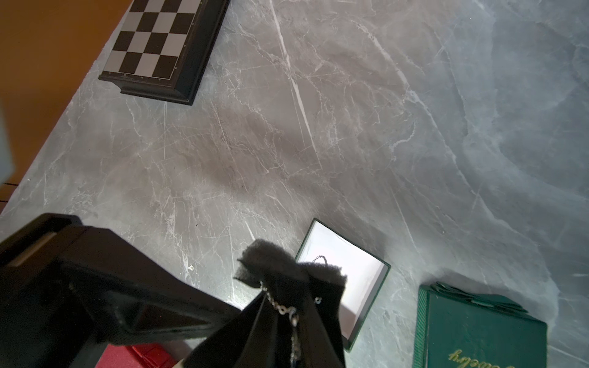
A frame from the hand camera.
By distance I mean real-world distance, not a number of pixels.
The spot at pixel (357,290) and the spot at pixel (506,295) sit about 0.131 m from each other.
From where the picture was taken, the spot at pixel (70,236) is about 0.089 m away.
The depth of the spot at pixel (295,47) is 0.302 m.
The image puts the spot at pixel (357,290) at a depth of 0.218 m.
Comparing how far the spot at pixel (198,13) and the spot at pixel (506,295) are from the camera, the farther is the spot at pixel (198,13).
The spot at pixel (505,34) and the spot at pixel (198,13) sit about 0.401 m from each other.
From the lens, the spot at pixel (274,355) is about 0.065 m away.
